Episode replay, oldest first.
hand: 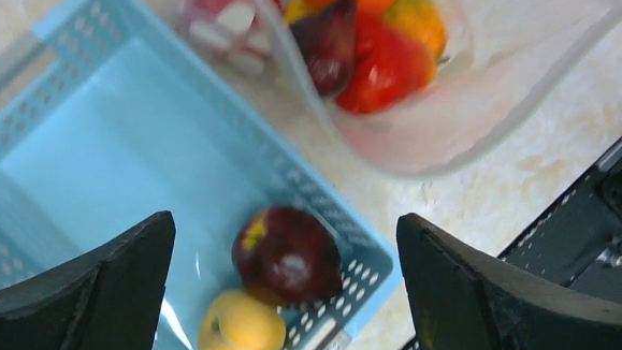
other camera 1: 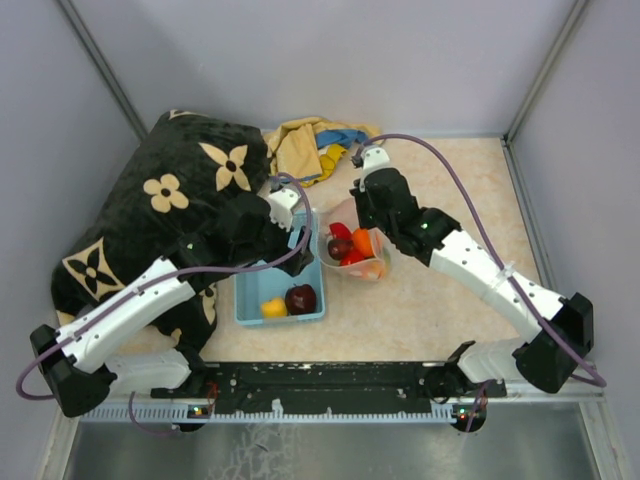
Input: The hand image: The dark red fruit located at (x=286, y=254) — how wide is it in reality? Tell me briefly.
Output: Probably around 82 mm.
